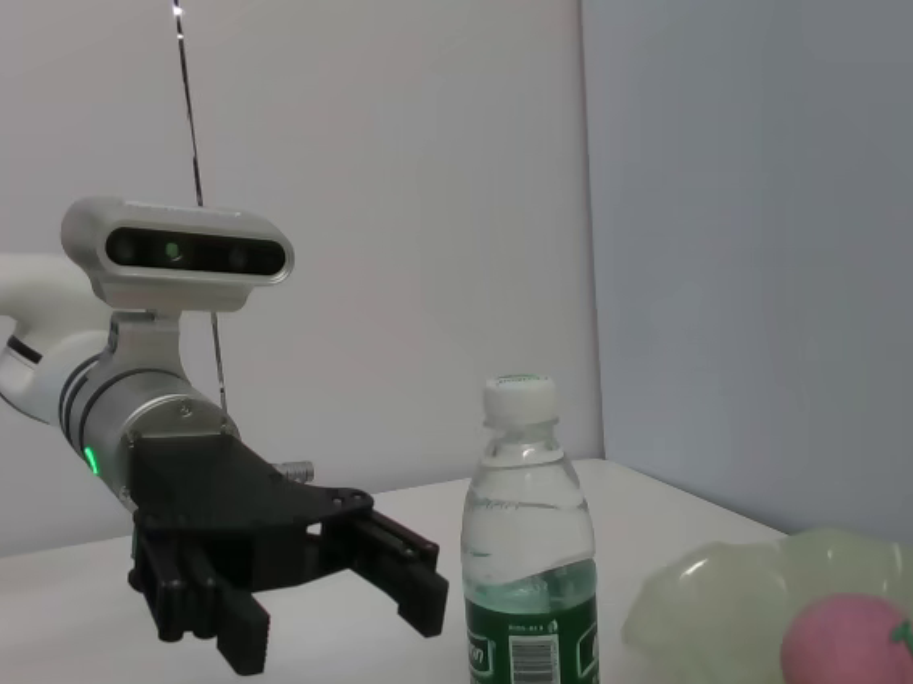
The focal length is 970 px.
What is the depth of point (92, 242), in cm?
36.4
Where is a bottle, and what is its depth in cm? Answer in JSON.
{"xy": [533, 597], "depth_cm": 41.7}
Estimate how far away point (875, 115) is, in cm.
61.0
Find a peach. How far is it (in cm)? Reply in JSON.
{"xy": [857, 660], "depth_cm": 43.5}
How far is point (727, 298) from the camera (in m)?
0.761
